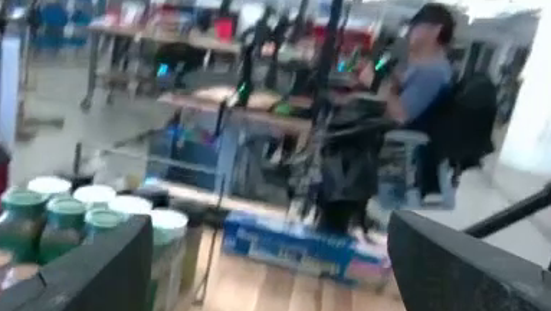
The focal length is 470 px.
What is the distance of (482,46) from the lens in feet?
13.872

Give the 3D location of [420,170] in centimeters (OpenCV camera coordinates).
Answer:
(72.8, 7.6, 246.2)

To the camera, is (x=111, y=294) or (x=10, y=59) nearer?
(x=111, y=294)

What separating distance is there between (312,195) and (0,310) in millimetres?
637

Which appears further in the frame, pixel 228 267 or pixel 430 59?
pixel 430 59

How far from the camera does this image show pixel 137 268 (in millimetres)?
90

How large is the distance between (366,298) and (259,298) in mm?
170

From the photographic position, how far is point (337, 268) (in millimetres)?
742

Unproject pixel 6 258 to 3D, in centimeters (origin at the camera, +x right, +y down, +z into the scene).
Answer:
(-26.1, 10.0, 42.5)

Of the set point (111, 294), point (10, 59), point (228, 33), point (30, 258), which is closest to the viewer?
point (111, 294)

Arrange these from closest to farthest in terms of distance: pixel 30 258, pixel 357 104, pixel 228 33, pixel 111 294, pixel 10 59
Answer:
1. pixel 111 294
2. pixel 30 258
3. pixel 357 104
4. pixel 10 59
5. pixel 228 33

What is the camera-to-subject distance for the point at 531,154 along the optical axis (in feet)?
14.371

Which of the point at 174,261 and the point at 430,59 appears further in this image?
the point at 430,59

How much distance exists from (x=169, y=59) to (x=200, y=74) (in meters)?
0.279

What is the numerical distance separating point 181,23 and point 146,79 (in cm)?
75.2

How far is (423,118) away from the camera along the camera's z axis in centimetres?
240.1

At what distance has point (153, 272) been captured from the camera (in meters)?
0.421

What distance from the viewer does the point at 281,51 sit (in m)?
3.520

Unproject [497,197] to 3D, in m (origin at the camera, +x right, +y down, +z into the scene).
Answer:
(1.782, 0.344, 3.997)

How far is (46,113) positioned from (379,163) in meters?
4.480

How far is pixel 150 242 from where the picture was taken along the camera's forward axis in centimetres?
10.4

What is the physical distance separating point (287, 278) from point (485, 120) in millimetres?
1918

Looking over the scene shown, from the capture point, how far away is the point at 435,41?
2.350 m
